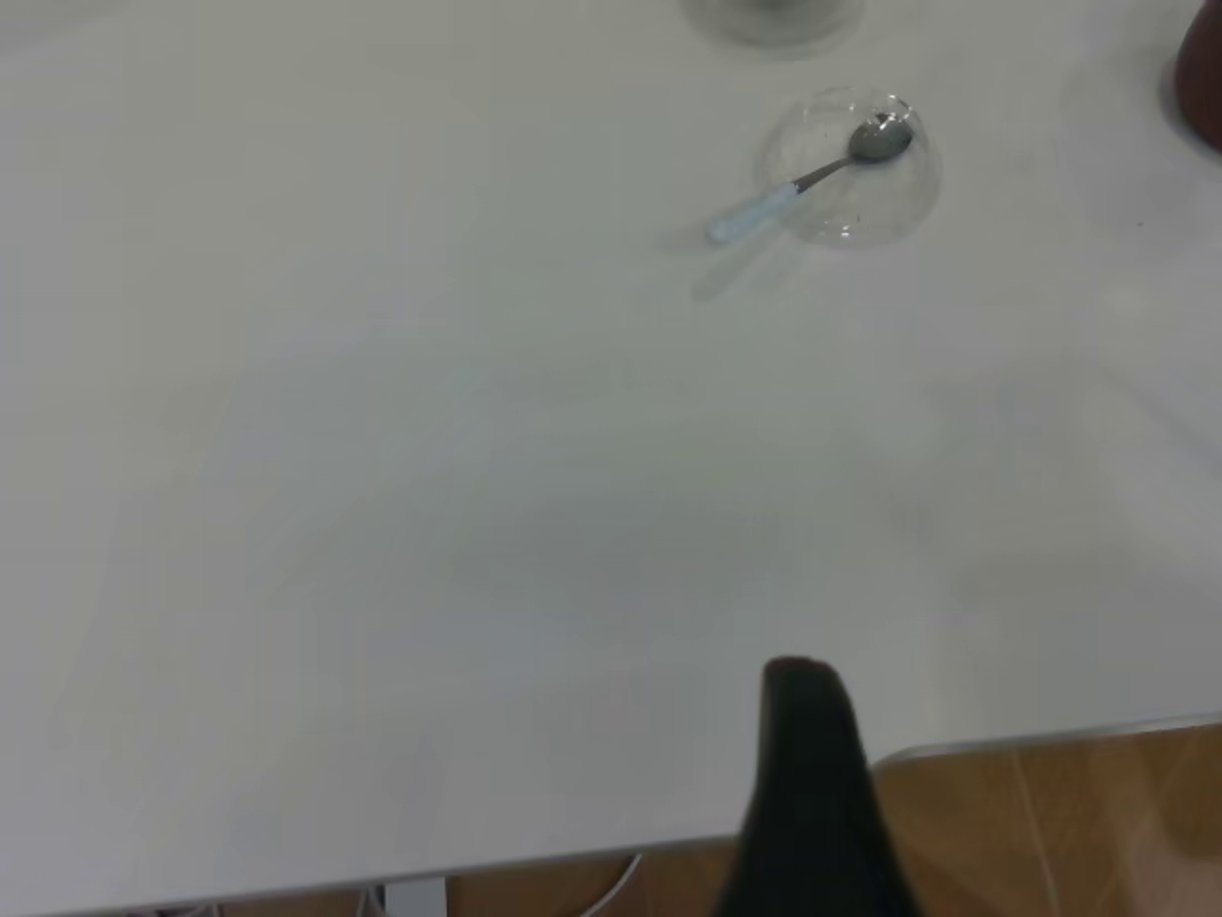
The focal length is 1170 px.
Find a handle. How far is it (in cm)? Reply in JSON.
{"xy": [745, 218], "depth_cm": 56.7}
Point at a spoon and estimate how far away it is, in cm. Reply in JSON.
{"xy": [884, 134], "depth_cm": 58.4}
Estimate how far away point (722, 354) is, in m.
0.536
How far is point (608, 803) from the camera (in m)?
0.451
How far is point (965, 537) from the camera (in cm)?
49.5
